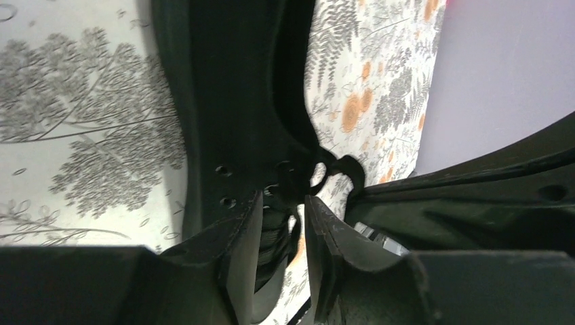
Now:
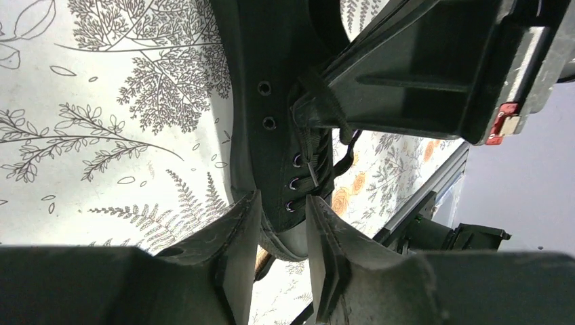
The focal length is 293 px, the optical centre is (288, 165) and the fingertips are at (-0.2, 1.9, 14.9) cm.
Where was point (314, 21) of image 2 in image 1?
[279, 115]
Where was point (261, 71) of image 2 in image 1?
[219, 151]
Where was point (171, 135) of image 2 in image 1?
[116, 216]
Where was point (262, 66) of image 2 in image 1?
[220, 146]
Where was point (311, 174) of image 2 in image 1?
[271, 247]
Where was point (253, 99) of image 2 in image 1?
[209, 173]
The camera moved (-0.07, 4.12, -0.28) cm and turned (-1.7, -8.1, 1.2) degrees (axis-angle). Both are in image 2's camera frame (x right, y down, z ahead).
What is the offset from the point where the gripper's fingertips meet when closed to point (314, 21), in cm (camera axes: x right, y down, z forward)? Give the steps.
Same point in image 1: (279, 115)
Lens distortion: small
With the camera's turn undone = (279, 115) rotated by (1.7, 8.1, -1.2) degrees = (319, 105)
Shift in y = 105 − 21 = 84 px
Pixels from centre = 105 − 165 = -60 px
Depth = (focal length × move down − pixels from centre × move ahead) / shift = (293 × 4.12 − (-60) × (-0.28)) / 84 = (1207.16 − 16.8) / 84 = 1190.36 / 84 = 14.2 cm
Right of the camera = (x − centre x) × depth / focal length = (314 − 288) × 14.2 / 293 = 1.3 cm
Down from the camera = (y − centre y) × depth / focal length = (21 − 165) × 14.2 / 293 = -7.0 cm
From the fingertips = (right, down, depth) − fingertips = (1.3, -7.0, 14.2) − (-0.2, 1.9, 14.9) = (1.5, -8.9, -0.7) cm
Between the fingers? no
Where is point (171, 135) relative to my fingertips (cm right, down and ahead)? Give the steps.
Same point in image 1: (116, 216)
Lens distortion: small
With the camera's turn undone = (116, 216) rotated by (1.7, 8.1, -1.2) degrees = (169, 207)
Shift in y = 207 − 135 = 72 px
Pixels from centre = 207 − 165 = 42 px
Depth = (focal length × move down − pixels from centre × move ahead) / shift = (293 × 4.12 − 42 × (-0.28)) / 72 = (1207.16 − (-11.76)) / 72 = 1218.92 / 72 = 16.9 cm
Right of the camera = (x − centre x) × depth / focal length = (171 − 288) × 16.9 / 293 = -6.7 cm
Down from the camera = (y − centre y) × depth / focal length = (135 − 165) × 16.9 / 293 = -1.7 cm
From the fingertips = (right, down, depth) − fingertips = (-6.7, -1.7, 16.9) − (-0.2, 1.9, 14.9) = (-6.5, -3.6, 2.0) cm
Between the fingers? no
